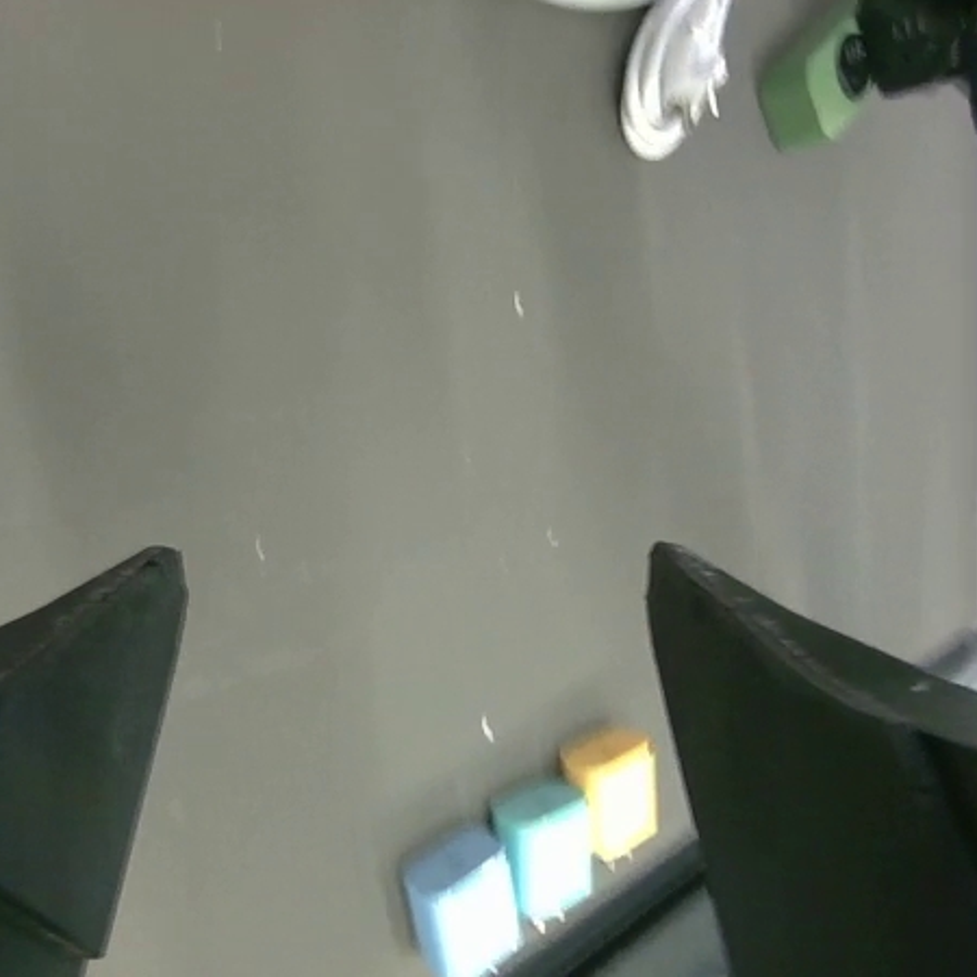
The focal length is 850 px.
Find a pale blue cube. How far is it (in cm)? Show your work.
Pixel: (461, 895)
Edge pixels: (411, 917), (512, 892)
Size in the image = sqrt((512 - 411)^2 + (917 - 892)^2) = 104 px
True size: about 4.3 cm
Distance = focal length * true size / size in the image = 850 * 4.3 / 104 = 35.1 cm
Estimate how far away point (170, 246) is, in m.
0.275
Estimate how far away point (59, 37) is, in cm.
25.0
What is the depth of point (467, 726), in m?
0.368
